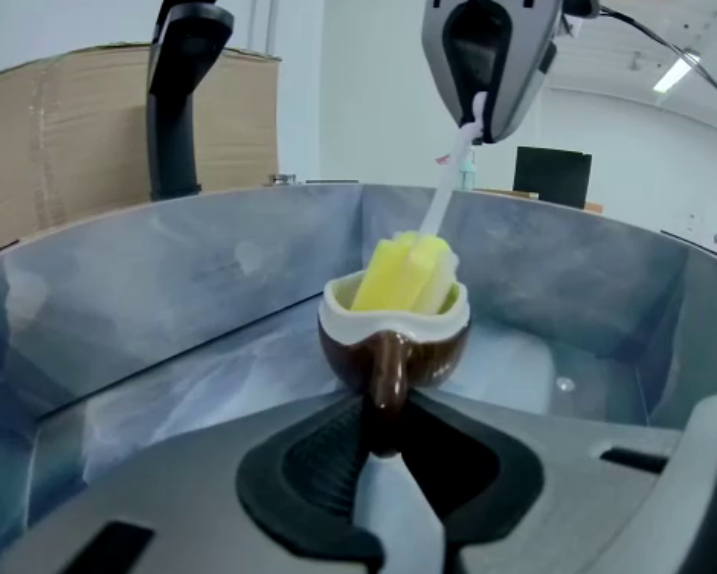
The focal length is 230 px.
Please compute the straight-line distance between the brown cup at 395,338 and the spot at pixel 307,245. The real-world distance between the brown cup at 395,338 and the spot at pixel 307,245 is approximately 17.4 centimeters.
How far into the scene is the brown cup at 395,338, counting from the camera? The brown cup at 395,338 has a depth from the camera of 11.2 centimeters.
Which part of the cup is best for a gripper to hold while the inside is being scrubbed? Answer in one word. Handle
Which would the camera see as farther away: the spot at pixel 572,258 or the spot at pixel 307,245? Of the spot at pixel 572,258 and the spot at pixel 307,245, the camera is farther from the spot at pixel 307,245.
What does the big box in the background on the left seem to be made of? Brown cardboard
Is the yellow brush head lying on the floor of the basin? No, it is inside the cup.
